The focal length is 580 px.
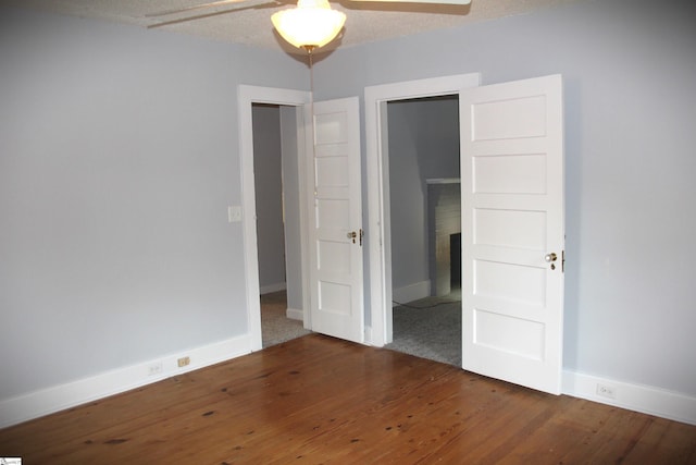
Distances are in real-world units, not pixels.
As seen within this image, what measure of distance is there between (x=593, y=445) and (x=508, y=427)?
447 millimetres

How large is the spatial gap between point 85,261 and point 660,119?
11.7 ft

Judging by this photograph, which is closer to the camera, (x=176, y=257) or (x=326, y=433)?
(x=326, y=433)

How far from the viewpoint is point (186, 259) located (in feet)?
14.1

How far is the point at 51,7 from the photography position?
342cm

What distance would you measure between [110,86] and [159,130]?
43 cm

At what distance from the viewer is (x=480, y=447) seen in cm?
308

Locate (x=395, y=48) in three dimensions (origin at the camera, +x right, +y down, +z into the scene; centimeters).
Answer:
(36, -141, 449)

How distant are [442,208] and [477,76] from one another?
2625 mm

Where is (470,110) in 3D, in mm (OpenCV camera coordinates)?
(826, -822, 3936)

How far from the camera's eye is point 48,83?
354 centimetres

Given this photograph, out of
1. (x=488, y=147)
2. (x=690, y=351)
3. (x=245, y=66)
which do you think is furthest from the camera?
(x=245, y=66)

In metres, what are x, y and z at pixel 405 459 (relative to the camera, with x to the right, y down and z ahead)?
(0.29, 1.15, 2.96)

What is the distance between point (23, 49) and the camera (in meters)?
3.43

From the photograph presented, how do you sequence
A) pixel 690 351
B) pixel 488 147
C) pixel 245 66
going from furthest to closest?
1. pixel 245 66
2. pixel 488 147
3. pixel 690 351

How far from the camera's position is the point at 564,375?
376cm

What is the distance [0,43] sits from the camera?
3.34 meters

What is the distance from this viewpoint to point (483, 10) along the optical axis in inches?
145

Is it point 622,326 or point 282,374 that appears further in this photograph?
point 282,374

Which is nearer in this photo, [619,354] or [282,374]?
[619,354]

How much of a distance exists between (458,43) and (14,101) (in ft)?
9.46

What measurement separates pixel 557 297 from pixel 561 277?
13cm

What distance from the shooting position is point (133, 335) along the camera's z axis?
4.01 m
